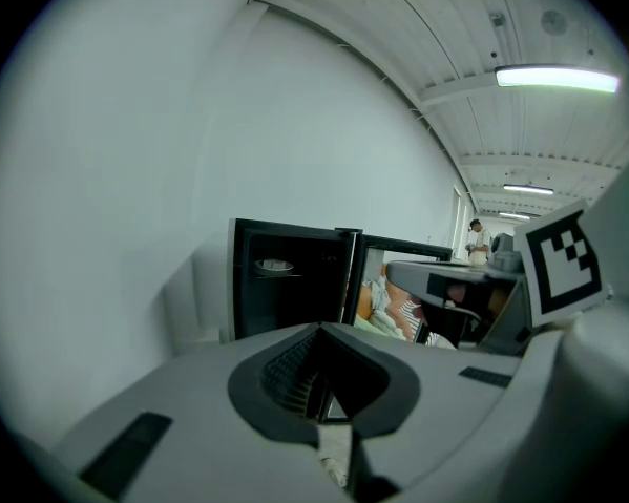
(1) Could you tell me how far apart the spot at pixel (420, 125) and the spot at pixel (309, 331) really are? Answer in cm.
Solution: 272 cm
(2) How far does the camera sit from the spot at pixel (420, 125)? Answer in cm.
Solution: 155 cm
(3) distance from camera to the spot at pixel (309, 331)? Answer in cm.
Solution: 10 cm
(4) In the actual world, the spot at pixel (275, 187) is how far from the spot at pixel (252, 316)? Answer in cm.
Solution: 67 cm
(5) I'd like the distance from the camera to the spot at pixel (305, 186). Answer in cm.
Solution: 92 cm
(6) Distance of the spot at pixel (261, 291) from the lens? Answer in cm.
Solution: 69 cm
